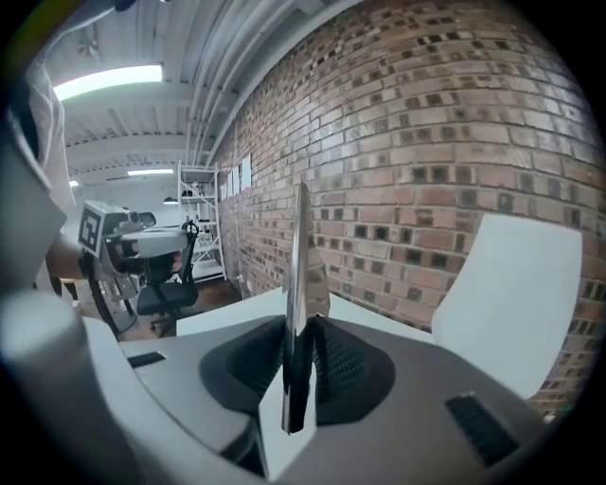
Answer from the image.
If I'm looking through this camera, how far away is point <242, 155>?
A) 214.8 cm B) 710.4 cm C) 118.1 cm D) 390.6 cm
C)
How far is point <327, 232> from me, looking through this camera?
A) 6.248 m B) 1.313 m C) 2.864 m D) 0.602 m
D)
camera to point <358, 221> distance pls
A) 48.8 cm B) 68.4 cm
A)
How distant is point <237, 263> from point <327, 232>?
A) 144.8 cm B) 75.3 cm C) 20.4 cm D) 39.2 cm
A)
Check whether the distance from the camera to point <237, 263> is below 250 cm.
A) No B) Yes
B)
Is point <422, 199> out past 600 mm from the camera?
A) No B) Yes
A)
